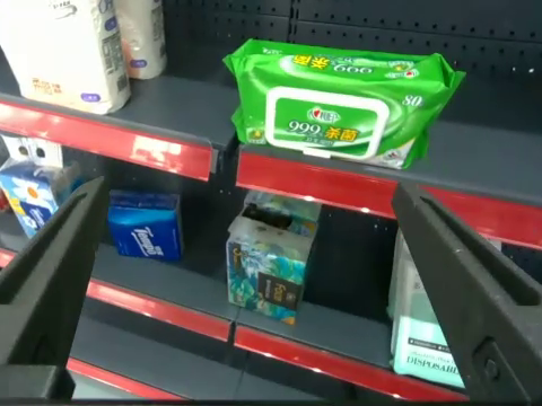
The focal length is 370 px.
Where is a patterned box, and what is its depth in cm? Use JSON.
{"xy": [272, 265], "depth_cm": 59.1}
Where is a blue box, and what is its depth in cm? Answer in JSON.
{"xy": [142, 223], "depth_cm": 73.1}
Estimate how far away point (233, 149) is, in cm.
43.5
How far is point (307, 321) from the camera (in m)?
0.70
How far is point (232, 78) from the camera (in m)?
0.55
